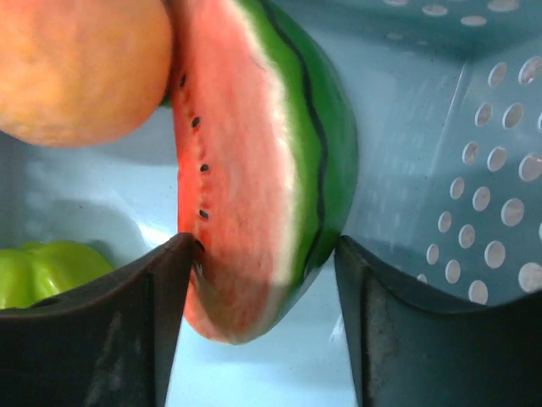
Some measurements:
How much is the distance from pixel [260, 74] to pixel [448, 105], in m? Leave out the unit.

0.10

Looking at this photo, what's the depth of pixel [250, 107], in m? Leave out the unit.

0.10

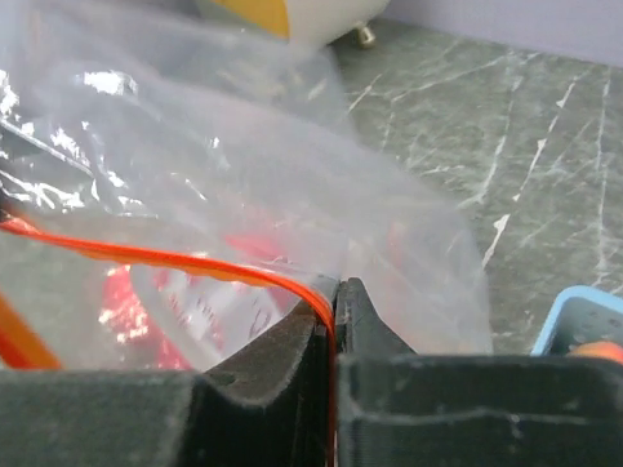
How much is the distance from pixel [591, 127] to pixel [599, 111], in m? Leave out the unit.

0.03

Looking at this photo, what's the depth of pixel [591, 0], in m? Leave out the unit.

0.54

